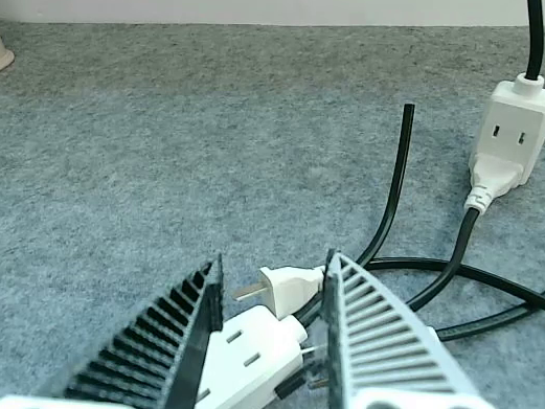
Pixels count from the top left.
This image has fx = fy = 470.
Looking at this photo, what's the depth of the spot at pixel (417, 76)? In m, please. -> 0.33 metres
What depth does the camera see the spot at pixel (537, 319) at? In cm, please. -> 20 centimetres
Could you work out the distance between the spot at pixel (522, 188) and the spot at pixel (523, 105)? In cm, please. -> 5 centimetres
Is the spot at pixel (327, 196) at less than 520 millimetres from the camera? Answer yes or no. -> yes
